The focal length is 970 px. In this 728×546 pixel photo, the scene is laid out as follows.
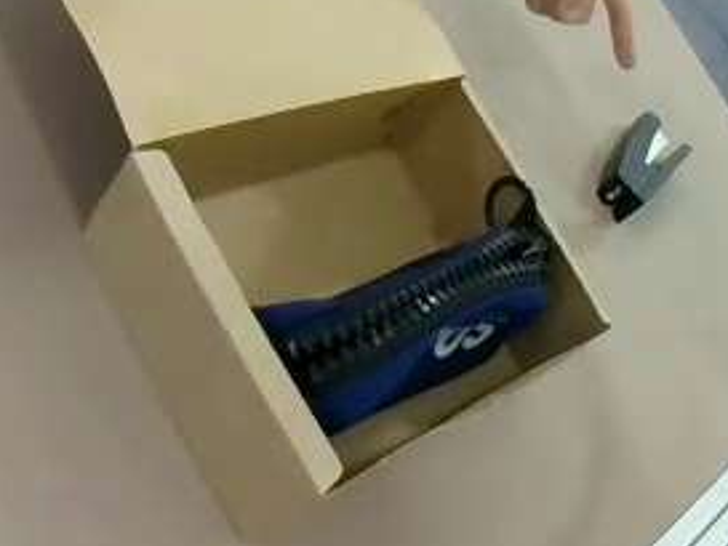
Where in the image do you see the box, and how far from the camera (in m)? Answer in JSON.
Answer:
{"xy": [228, 368], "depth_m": 0.431}

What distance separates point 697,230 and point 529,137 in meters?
0.19

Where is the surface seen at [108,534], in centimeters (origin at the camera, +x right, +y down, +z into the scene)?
(-12.3, 12.2, 43.7)

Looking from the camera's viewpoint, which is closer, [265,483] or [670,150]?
[265,483]

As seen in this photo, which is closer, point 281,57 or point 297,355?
point 297,355

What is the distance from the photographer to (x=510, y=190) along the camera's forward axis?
57.6cm

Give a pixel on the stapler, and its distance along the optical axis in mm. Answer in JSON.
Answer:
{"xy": [646, 161], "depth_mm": 768}

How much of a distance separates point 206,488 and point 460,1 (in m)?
0.47

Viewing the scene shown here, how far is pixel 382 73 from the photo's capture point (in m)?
0.55

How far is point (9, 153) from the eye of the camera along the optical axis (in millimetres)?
495

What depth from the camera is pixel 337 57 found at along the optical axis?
535 millimetres

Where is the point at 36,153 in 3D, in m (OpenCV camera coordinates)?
(-0.178, -0.066, 0.504)

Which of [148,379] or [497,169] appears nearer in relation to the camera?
[148,379]

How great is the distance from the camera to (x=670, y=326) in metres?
0.73

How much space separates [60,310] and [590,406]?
361 millimetres

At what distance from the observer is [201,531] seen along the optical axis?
1.523 ft

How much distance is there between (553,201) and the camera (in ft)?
2.37

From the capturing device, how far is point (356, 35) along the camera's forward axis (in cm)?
55.4

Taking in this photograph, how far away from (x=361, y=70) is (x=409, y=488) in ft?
0.79
